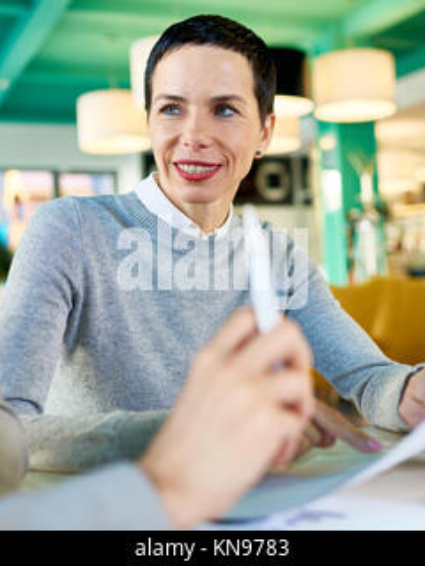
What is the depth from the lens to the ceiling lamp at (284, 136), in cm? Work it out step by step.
Opposite edges: (283, 117), (283, 155)
Real size parallel to the image plane ≈ 28.0 cm
Size in the image = 155 - 117 = 38 px
Focal length ≈ 710 px
Distance = focal length × real size / size in the image = 710 × 28.0 / 38 = 523.2 cm
